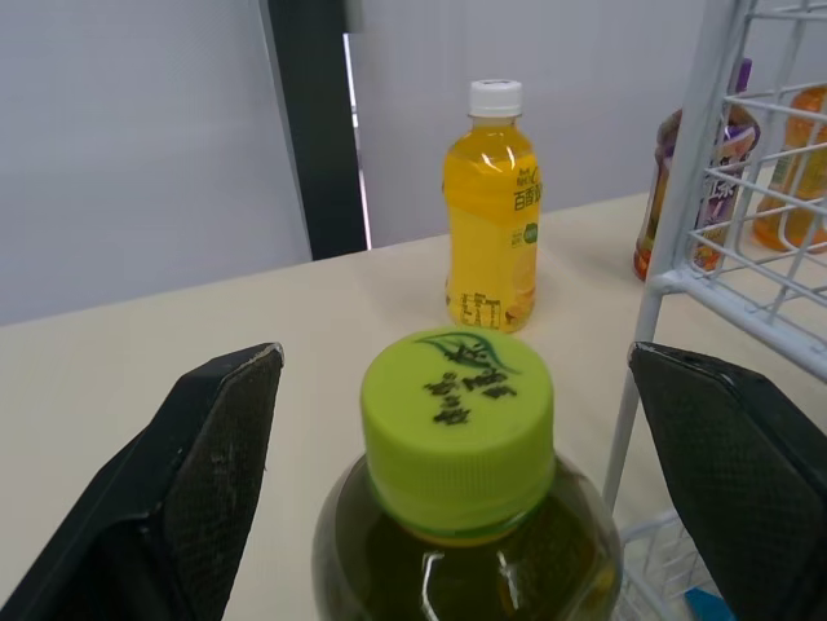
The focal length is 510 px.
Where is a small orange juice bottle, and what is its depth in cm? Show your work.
Location: (491, 219)
Edge pixels: (449, 219), (538, 219)
Span in pixels = 538 - 449 = 89 px
Physical span ≈ 5.7 cm
Depth = focal length * physical span / span in pixels = 510 * 5.7 / 89 = 32.7 cm
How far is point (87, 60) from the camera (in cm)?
45.6
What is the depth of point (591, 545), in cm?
8.5
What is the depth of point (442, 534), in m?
0.07
